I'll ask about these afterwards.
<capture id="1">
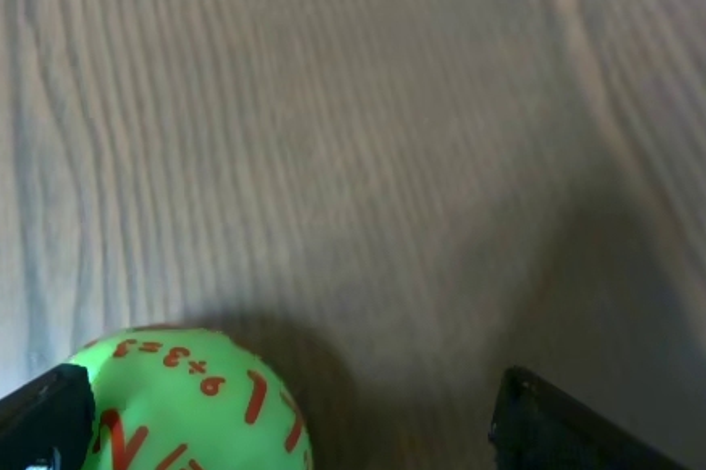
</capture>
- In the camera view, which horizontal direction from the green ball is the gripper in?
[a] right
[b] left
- a
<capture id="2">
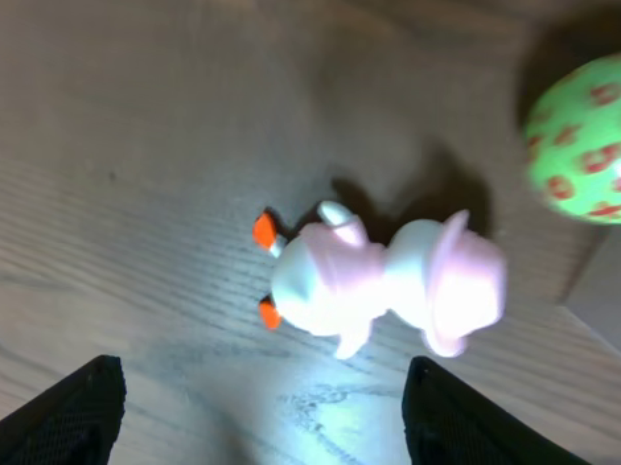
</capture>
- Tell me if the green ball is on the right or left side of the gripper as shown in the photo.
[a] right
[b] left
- a
